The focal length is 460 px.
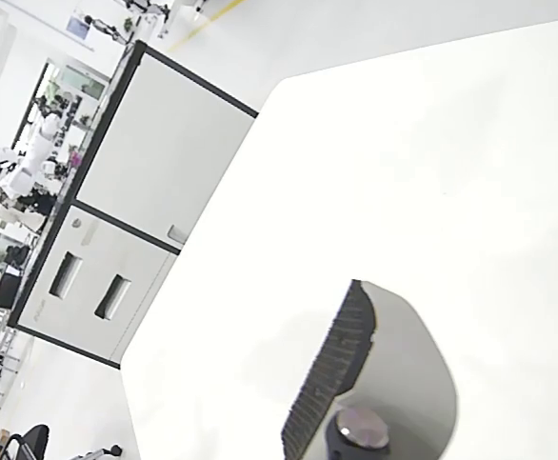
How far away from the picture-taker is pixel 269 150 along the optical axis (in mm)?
735

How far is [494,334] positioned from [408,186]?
171 millimetres

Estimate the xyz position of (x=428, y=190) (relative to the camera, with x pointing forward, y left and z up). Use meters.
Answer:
(0.433, -0.118, 0.031)

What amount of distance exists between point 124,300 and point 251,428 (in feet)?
2.364

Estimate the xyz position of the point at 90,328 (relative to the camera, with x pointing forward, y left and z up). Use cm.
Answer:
(106.5, 46.6, -23.8)

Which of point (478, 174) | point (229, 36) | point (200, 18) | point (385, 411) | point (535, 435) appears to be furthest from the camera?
point (200, 18)

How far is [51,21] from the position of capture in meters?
5.241

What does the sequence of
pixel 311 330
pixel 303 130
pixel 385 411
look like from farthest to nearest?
1. pixel 303 130
2. pixel 311 330
3. pixel 385 411

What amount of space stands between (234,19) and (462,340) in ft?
11.933

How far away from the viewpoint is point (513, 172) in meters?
0.374

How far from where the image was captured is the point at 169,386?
62.5 cm

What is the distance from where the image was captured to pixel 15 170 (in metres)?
1.867

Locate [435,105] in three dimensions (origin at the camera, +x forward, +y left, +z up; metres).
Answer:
(0.479, -0.134, 0.110)

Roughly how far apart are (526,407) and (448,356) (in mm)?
62

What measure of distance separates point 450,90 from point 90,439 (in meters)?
2.718

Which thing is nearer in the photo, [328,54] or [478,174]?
[478,174]

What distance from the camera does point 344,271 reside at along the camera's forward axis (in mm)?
464

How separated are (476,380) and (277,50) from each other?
2.530 metres

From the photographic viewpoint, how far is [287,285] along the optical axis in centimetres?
52.6

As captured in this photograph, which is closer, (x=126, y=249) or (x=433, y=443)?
(x=433, y=443)

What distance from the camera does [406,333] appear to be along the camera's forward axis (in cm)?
9.4

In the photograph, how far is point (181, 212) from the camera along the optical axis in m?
1.063

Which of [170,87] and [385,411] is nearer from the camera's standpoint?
[385,411]
